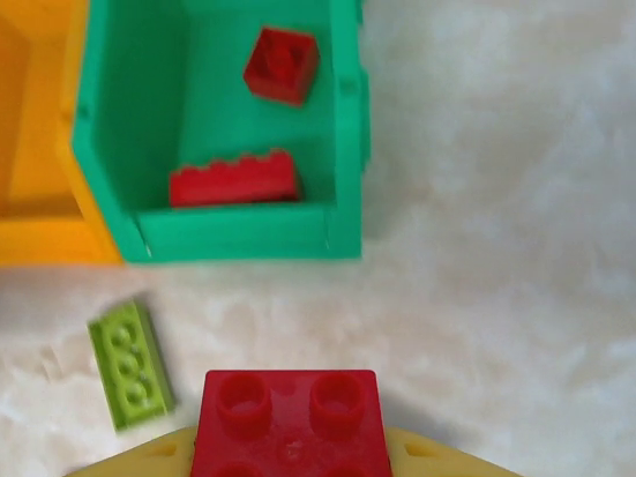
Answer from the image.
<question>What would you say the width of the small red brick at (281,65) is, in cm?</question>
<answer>Looks like 3.7 centimeters.</answer>
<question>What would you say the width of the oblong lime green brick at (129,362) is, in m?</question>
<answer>Maybe 0.034 meters.</answer>
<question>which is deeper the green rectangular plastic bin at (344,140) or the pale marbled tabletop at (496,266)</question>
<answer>The pale marbled tabletop is deeper.</answer>
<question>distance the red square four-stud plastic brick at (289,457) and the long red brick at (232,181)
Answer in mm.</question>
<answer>About 169 millimeters, straight-line.</answer>
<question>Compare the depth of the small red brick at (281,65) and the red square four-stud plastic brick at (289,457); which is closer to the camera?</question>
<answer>The red square four-stud plastic brick is closer.</answer>
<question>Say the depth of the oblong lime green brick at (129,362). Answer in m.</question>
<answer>Looks like 0.247 meters.</answer>
